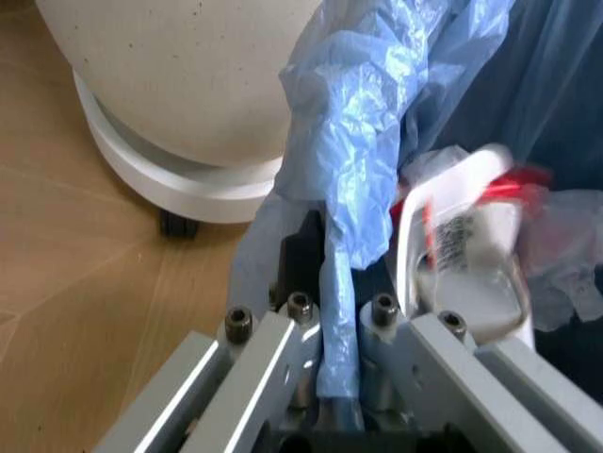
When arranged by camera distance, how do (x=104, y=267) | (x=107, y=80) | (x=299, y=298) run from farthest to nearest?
(x=104, y=267), (x=107, y=80), (x=299, y=298)

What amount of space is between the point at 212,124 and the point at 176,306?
21.8 centimetres

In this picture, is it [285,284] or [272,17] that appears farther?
[272,17]

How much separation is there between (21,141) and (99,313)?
0.235 meters

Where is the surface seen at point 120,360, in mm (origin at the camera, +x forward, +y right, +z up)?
(372, -219, -122)

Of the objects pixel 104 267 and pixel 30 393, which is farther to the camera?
pixel 104 267

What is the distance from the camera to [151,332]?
0.390 meters

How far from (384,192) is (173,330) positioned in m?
0.363

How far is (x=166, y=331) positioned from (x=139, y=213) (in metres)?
0.137

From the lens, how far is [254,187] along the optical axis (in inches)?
14.58

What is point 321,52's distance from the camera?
113 mm

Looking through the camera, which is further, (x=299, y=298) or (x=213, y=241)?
(x=213, y=241)

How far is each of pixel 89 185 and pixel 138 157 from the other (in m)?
0.143

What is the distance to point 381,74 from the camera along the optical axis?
10.7cm

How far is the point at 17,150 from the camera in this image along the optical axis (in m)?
0.432

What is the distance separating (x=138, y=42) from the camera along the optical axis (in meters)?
0.230

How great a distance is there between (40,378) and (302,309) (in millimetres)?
408

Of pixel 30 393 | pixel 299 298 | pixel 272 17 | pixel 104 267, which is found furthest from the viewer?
pixel 104 267

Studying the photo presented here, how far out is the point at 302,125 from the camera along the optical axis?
11.0 cm

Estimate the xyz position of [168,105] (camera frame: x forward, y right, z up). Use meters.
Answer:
(0.265, -0.113, 0.080)

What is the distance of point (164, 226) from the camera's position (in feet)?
1.389

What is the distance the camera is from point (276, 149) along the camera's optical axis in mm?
318

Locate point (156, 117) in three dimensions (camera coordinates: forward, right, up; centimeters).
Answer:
(27.8, -13.0, 7.6)
